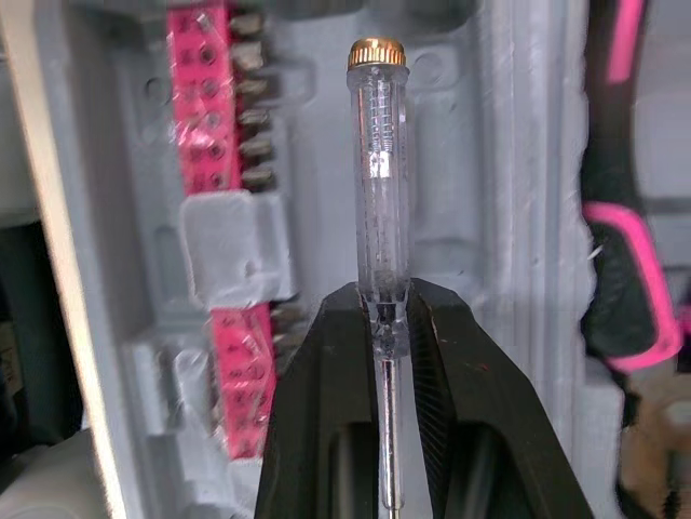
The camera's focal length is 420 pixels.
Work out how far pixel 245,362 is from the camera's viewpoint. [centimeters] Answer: 12.1 centimeters
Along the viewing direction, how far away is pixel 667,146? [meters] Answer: 0.098 meters
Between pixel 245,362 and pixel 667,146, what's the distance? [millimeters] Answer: 122 millimeters
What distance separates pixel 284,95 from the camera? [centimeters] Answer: 11.2 centimeters
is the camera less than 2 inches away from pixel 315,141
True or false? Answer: false
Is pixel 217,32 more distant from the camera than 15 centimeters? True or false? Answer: false
